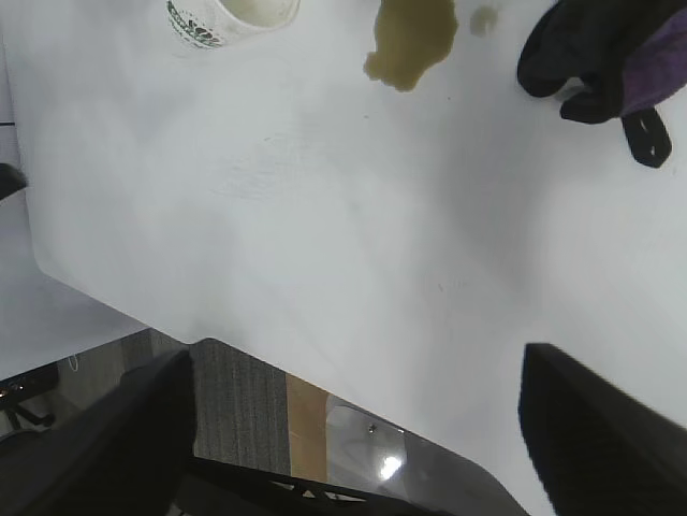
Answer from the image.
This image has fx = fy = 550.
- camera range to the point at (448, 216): 373 mm
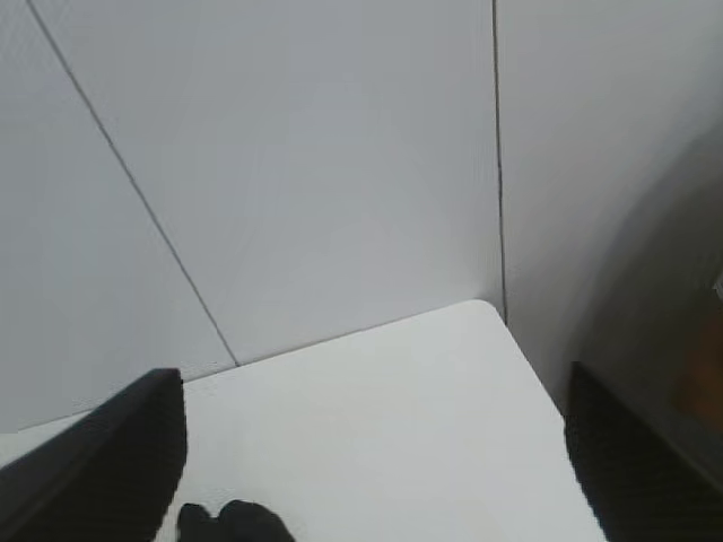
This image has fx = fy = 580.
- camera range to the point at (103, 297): 679 mm
